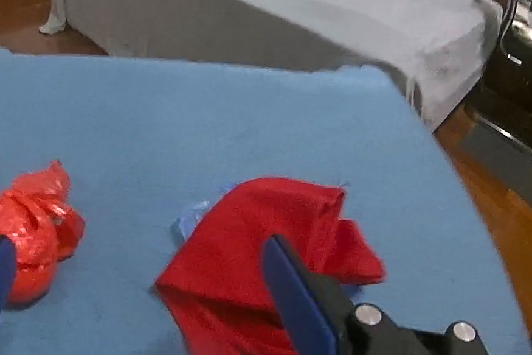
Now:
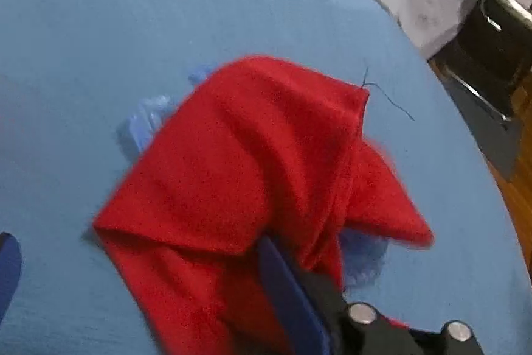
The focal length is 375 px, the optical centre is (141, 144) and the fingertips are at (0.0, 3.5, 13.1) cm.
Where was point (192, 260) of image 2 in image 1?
[218, 311]
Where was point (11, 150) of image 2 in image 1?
[95, 240]
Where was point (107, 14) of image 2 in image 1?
[155, 125]
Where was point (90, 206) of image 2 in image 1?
[152, 277]
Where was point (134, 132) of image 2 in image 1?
[183, 228]
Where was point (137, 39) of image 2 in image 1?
[180, 148]
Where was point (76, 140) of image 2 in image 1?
[141, 232]
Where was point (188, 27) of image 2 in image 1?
[219, 132]
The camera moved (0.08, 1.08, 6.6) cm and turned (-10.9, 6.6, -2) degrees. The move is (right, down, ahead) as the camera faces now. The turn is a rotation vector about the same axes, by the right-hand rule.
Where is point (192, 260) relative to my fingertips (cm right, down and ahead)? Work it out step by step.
In image 1: (218, 311)
Lens distortion: too large to triangulate
Estimated depth ≈ 11.5 cm
Right of the camera = (x − centre x) × depth ÷ focal length = (192 − 141) × 11.5 ÷ 375 = 1.6 cm
Down from the camera = (y − centre y) × depth ÷ focal length = (260 − 144) × 11.5 ÷ 375 = 3.6 cm
From the fingertips = (right, down, depth) − fingertips = (1.6, 3.6, 11.5) − (0.0, 3.5, 13.1) = (1.6, 0.1, -1.6) cm
Between the fingers? yes
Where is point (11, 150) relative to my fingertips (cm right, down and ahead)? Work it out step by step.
In image 1: (95, 240)
Lens distortion: too large to triangulate
Estimated depth ≈ 15.6 cm
Right of the camera ≈ -5.6 cm
Down from the camera ≈ 0.3 cm
From the fingertips = (right, down, depth) − fingertips = (-5.6, 0.3, 15.6) − (0.0, 3.5, 13.1) = (-5.6, -3.2, 2.5) cm
Between the fingers? no
